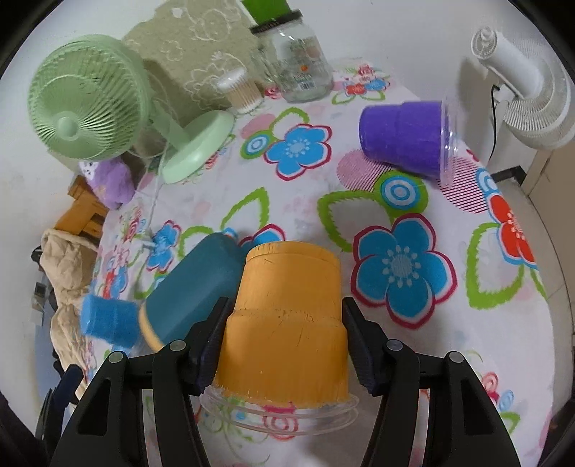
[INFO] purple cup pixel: (406, 138)
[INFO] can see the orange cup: Y
